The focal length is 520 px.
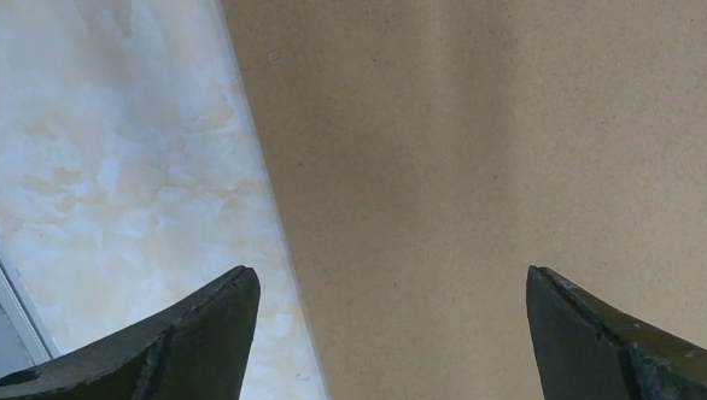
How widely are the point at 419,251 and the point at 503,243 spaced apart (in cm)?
3.4

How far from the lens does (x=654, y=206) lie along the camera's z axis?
0.194 meters

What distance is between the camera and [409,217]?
0.666 ft

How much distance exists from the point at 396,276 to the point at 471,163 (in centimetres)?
5.6

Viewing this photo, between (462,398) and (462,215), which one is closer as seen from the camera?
(462,215)

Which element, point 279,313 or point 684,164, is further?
point 279,313

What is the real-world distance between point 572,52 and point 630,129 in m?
0.037

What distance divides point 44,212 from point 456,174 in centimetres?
16.4

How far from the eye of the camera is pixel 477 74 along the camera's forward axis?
0.594 feet

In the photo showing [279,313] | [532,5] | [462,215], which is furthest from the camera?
[279,313]

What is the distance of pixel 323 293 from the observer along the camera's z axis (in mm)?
218

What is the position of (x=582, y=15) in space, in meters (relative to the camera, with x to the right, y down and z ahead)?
(0.077, -0.063, 0.171)

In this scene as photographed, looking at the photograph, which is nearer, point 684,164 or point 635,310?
point 684,164

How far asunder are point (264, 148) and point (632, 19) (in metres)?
0.137

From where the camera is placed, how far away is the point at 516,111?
0.606ft

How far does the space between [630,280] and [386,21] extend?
0.142 metres

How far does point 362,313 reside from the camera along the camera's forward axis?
0.220 metres

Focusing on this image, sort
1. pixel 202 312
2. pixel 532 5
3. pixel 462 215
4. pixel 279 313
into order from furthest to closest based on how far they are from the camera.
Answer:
pixel 279 313 → pixel 462 215 → pixel 532 5 → pixel 202 312

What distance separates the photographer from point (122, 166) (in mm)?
206

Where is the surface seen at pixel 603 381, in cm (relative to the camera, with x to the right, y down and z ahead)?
(4.6, 3.3, 9.1)

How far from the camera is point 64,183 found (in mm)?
210

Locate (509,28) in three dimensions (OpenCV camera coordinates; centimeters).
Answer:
(5.3, -5.8, 17.5)

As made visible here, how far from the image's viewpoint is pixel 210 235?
21.4 cm
